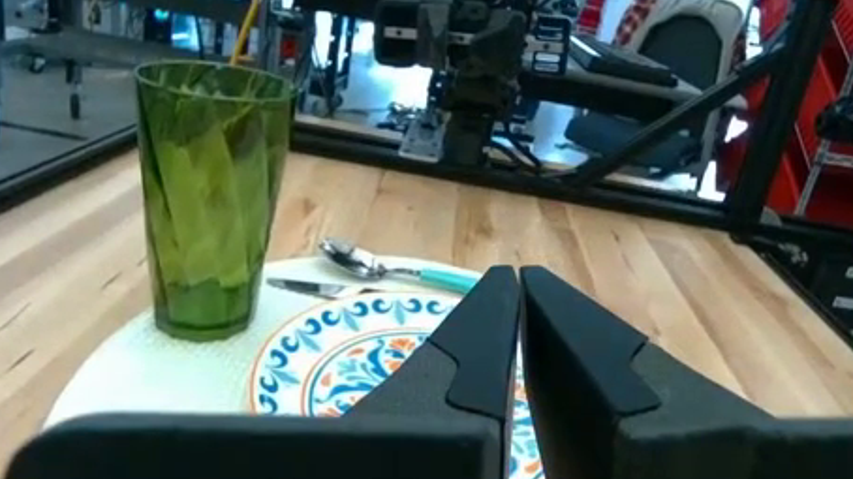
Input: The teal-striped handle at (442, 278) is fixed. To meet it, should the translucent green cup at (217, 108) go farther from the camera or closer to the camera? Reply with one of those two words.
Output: Farther
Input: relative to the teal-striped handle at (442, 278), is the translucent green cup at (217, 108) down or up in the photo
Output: Up
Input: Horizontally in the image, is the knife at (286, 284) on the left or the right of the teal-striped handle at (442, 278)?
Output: Left
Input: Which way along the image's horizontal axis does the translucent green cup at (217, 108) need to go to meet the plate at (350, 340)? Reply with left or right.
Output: Right
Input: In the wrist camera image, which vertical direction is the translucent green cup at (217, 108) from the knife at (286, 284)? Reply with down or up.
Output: Up
